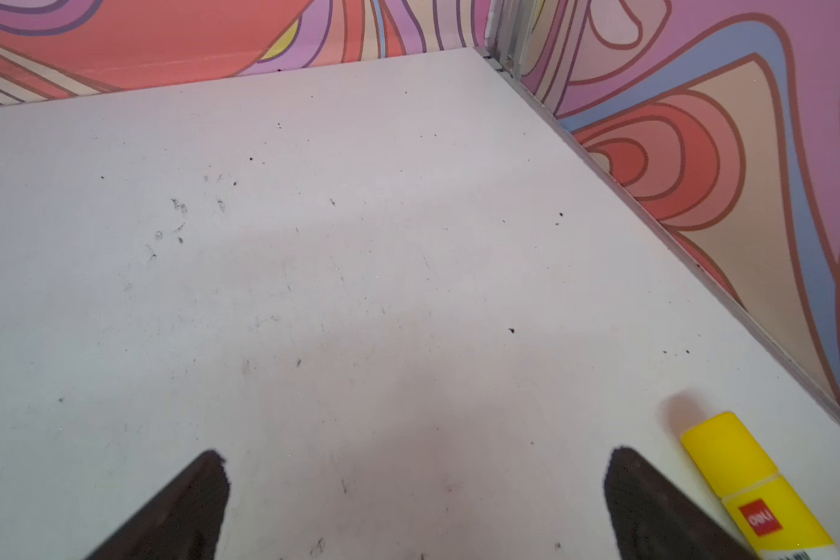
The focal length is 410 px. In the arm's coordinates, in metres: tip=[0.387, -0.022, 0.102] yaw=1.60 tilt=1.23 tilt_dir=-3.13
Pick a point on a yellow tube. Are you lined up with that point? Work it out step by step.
Yellow tube: pixel (746, 481)
Where the gripper would land if lowered straight down: (397, 549)
Offset right in the image ≈ 0.141 m
Offset up in the image ≈ 0.017 m
Image right, in the arm's axes = (cos(yaw), sin(yaw)) = (cos(1.60), sin(1.60)) = (-0.029, 1.000)
Image up, in the arm's axes = (-sin(yaw), cos(yaw)) = (-1.000, -0.029)
Move = offset right × image right + offset up × image up = 0.141 × (-0.029, 1.000) + 0.017 × (-1.000, -0.029) = (-0.021, 0.141) m
Goal = tip + move = (0.387, -0.022) + (-0.021, 0.141) = (0.366, 0.119) m
Length of the move = √((-0.021)² + 0.141²) = 0.143 m
Lined up (within 0.02 m)? 0.143 ≥ 0.02, so no
